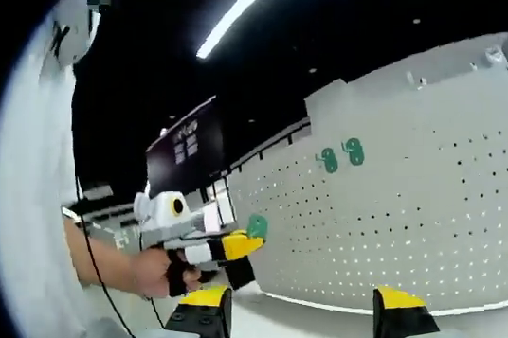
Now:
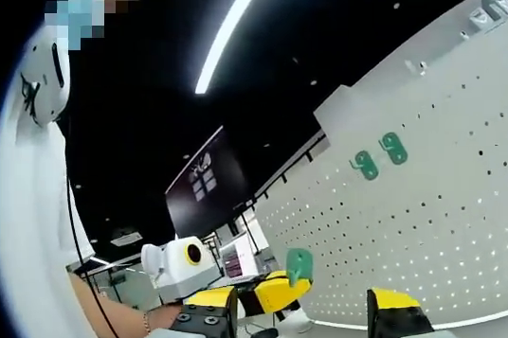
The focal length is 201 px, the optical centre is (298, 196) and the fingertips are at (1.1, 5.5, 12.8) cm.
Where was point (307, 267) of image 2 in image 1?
[262, 230]
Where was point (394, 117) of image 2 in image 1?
[362, 126]
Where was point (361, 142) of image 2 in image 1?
[330, 140]
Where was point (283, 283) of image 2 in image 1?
[243, 238]
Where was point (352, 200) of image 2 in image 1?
[312, 187]
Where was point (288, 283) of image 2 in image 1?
[246, 238]
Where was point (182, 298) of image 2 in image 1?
[163, 242]
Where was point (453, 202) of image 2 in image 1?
[405, 203]
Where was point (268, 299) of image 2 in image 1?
[230, 247]
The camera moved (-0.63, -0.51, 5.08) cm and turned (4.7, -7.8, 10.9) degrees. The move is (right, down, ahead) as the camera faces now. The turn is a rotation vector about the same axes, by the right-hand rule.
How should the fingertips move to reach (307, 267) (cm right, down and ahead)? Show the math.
In image 1: (262, 230)
Lens distortion: too large to triangulate
Depth ~ 19.2 cm
Right of the camera ~ 0.9 cm
Down from the camera ~ 7.1 cm
From the fingertips = (right, down, depth) - fingertips = (0.9, 7.1, 19.2) - (1.1, 5.5, 12.8) = (-0.2, 1.6, 6.4) cm
Between the fingers? no
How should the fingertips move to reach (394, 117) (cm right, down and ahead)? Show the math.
In image 1: (362, 126)
Lens distortion: too large to triangulate
Depth ~ 23.1 cm
Right of the camera ~ 12.8 cm
Down from the camera ~ -10.5 cm
From the fingertips = (right, down, depth) - fingertips = (12.8, -10.5, 23.1) - (1.1, 5.5, 12.8) = (11.7, -16.0, 10.3) cm
Between the fingers? no
